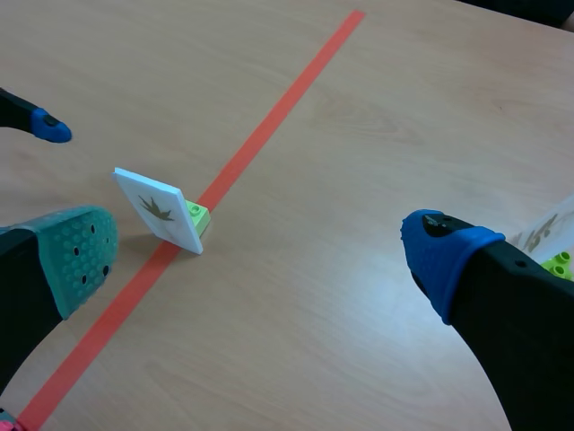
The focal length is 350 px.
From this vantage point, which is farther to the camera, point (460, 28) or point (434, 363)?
point (460, 28)

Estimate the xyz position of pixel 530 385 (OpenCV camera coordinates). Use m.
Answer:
(0.047, 0.034, 0.068)

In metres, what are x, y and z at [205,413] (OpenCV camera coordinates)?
(-0.066, 0.152, 0.265)

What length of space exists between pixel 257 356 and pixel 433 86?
1.239 feet

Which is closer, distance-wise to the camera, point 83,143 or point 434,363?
point 434,363

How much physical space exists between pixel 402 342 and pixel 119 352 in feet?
0.77

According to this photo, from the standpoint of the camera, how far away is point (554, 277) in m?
0.07

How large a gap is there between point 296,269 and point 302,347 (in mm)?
68

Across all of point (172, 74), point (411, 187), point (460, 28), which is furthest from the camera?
point (460, 28)

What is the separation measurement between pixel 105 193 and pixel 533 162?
1.512 feet

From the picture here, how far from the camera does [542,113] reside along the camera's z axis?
41.6 cm

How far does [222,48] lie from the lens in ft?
1.57

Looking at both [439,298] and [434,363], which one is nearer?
[439,298]

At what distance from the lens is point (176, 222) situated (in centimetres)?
28.5

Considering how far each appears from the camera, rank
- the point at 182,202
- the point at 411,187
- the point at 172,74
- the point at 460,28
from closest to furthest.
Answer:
the point at 182,202, the point at 411,187, the point at 172,74, the point at 460,28

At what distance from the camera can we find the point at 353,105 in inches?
16.70

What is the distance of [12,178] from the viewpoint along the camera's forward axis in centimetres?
37.2

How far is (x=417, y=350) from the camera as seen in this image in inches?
11.30

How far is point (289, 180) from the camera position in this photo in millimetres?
371

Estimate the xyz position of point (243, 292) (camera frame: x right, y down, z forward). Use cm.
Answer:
(-4.4, 7.0, 31.3)

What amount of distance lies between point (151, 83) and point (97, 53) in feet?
0.35

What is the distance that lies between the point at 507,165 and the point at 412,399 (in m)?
0.27

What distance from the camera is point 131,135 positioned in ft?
1.32
